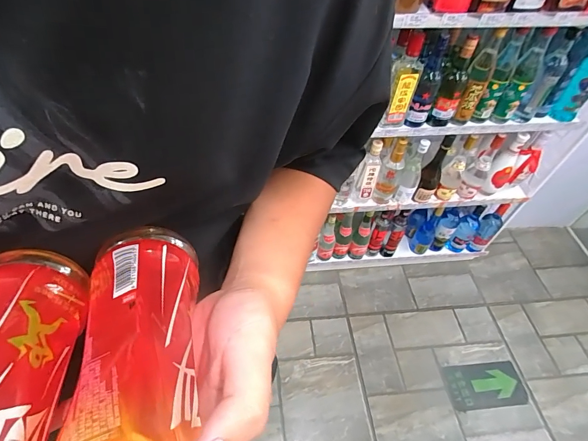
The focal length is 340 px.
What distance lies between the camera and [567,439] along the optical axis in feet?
3.941

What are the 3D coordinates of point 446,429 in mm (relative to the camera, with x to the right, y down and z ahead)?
(506, 697, 1172)

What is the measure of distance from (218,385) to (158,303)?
57 millimetres

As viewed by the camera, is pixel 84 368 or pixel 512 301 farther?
pixel 512 301

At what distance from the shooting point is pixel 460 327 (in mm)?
1427

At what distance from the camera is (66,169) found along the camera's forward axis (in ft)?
0.561

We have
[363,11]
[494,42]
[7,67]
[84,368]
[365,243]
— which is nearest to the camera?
[7,67]

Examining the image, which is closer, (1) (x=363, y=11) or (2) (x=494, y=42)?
(1) (x=363, y=11)

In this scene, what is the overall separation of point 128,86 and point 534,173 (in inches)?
54.37

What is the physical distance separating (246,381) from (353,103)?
18.9 centimetres

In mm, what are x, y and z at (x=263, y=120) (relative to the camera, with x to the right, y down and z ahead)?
(-20, -63, 215)

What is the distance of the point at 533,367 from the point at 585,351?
24.9cm

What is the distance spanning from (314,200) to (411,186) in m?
0.921

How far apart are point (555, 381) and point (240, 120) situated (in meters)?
1.631

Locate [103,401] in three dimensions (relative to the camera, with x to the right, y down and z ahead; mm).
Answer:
(-83, 79, 146)

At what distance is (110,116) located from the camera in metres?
0.158

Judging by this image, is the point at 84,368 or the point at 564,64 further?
the point at 564,64

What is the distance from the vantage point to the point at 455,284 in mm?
1543

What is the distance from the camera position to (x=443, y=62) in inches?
37.71

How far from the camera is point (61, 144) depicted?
157 mm

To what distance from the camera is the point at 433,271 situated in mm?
1566

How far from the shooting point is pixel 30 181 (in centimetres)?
16.4

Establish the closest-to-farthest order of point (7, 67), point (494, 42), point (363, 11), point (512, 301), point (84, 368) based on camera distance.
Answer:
point (7, 67), point (84, 368), point (363, 11), point (494, 42), point (512, 301)
